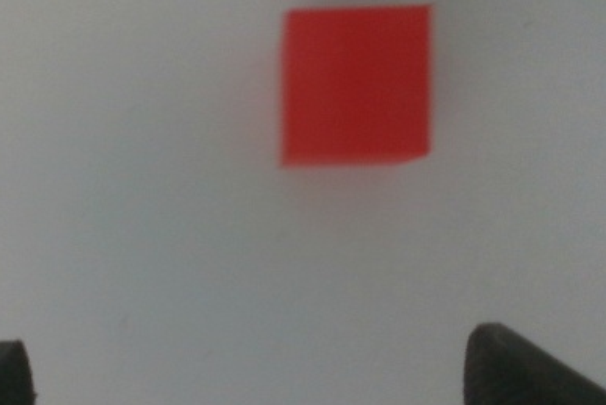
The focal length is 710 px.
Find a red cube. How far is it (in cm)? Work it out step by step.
Pixel: (355, 57)
Edge pixels: (355, 8), (355, 163)
Span in the image = 163 - 8 = 155 px
Physical span: about 5.0 cm
Distance = focal length * physical span / span in the image = 710 * 5.0 / 155 = 22.9 cm
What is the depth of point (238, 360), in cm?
28.7
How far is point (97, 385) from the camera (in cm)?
28.9
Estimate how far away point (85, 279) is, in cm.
29.1
